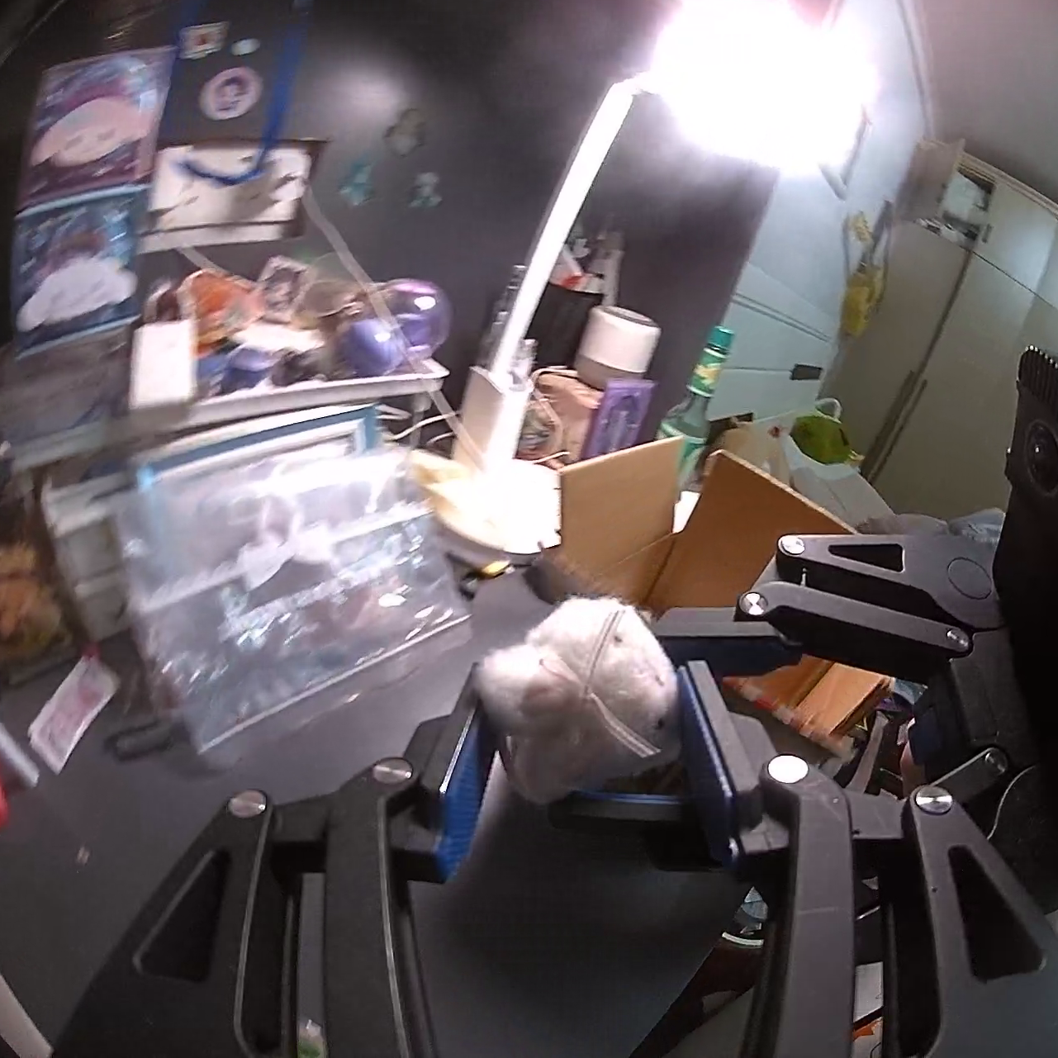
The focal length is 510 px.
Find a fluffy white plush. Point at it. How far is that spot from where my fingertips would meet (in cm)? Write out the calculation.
Where the fingertips would meet: at (587, 674), depth ≈ 13.1 cm
Fluffy white plush: at (579, 701), depth ≈ 10.2 cm
Ahead = object depth - fingertip depth = 10.2 - 13.1 = -2.9 cm
Right of the fingertips ≈ -0.2 cm
Down from the fingertips ≈ -0.2 cm
Total distance = √(ahead² + right² + down²) = √((-2.9)² + (-0.2)² + (-0.2)²) = 2.9 cm
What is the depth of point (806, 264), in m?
1.29
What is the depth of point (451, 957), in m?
0.19
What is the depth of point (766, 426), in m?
1.36
